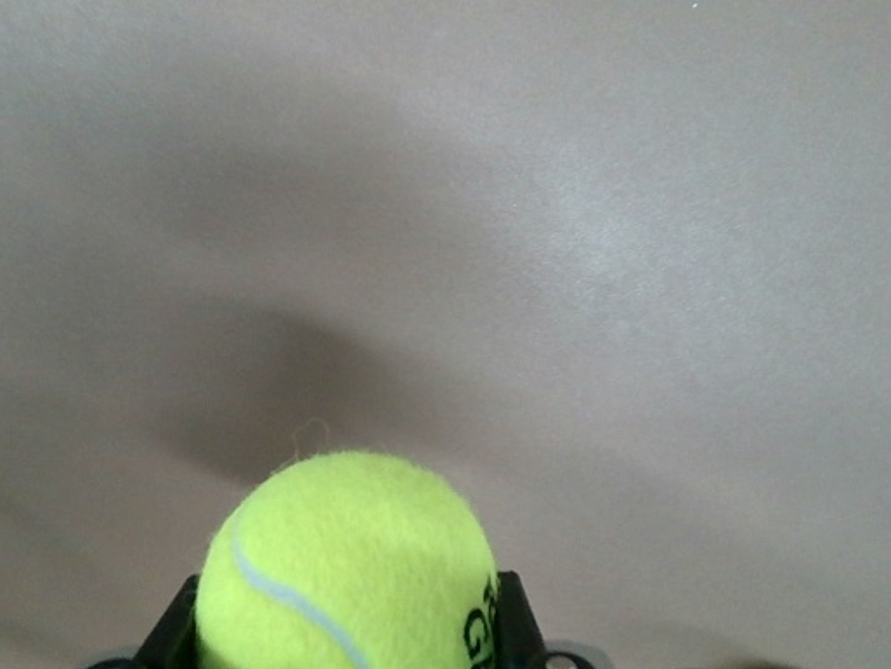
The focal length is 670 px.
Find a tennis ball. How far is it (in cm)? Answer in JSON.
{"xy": [345, 610], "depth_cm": 11.5}
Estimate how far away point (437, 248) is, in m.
0.241
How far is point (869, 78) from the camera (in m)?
0.219
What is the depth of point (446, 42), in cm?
22.5
